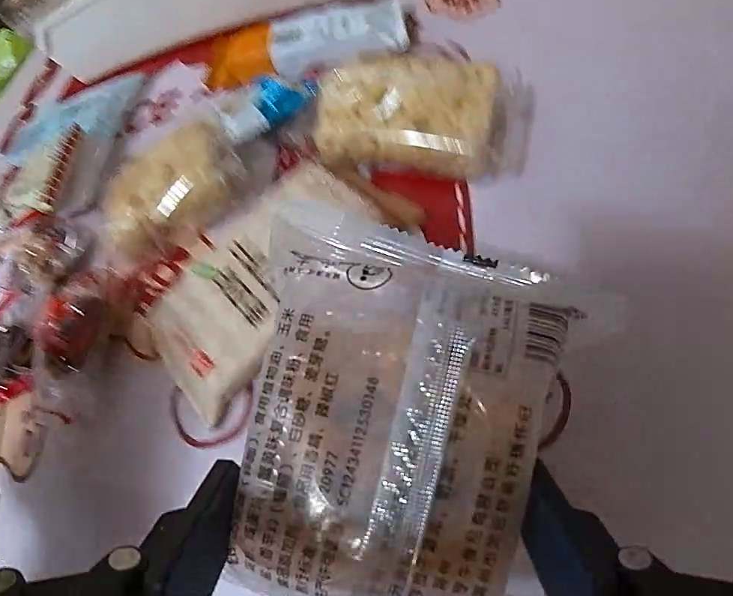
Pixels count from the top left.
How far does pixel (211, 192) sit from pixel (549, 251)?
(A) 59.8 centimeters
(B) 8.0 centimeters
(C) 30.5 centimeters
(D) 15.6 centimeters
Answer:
(D)
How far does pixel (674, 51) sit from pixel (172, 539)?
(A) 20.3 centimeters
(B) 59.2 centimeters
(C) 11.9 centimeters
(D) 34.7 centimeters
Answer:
(D)
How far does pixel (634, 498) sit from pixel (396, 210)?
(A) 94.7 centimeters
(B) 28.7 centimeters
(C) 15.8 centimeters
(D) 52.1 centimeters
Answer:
(C)
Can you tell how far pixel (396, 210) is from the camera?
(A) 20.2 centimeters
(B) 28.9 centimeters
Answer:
(A)
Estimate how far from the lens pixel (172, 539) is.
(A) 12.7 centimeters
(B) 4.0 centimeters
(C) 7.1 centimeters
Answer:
(C)
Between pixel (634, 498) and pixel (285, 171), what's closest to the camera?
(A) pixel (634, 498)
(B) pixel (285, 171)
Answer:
(A)
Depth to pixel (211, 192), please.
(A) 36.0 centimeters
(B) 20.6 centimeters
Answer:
(B)
